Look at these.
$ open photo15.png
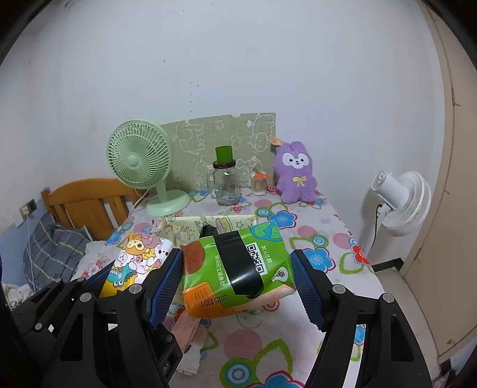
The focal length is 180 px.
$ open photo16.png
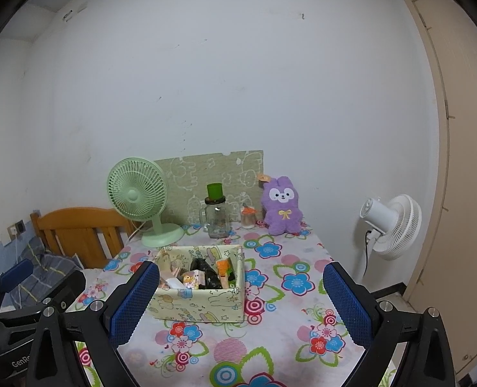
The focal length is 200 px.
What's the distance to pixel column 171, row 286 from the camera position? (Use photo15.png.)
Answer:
I'd say 8.9 centimeters.
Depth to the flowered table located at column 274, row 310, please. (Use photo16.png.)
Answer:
34.7 centimeters.
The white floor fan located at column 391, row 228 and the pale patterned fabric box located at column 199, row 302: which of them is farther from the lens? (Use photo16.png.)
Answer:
Probably the white floor fan.
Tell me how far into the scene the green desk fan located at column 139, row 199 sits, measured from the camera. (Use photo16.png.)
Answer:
Maybe 55.0 centimeters.
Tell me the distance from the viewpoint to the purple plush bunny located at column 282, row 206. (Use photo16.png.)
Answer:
It's about 66.9 centimeters away.
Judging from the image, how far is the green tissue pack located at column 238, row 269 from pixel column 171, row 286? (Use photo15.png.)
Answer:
I get 4.0 centimeters.
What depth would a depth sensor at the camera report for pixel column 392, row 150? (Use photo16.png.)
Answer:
Roughly 72.5 centimeters from the viewpoint.
